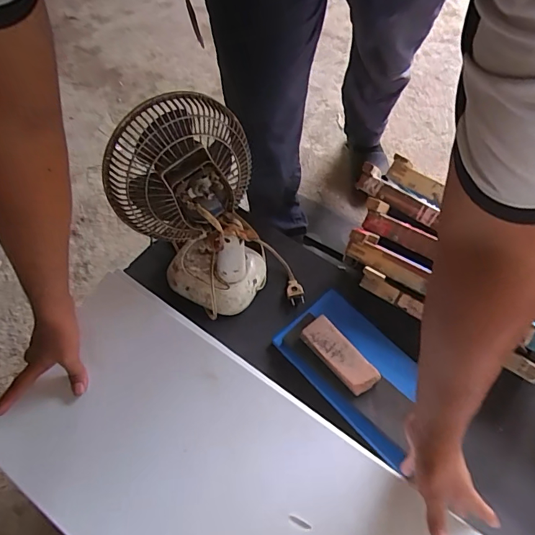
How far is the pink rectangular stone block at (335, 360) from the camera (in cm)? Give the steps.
Edge pixels: (308, 323), (371, 388)
Physical size ≈ 14.6 cm
Apparent size = sqrt((371 - 308)^2 + (388 - 323)^2) = 91 px
Focal length ≈ 430 px
Depth = focal length * physical size / apparent size = 430 * 14.6 / 91 = 69.0 cm
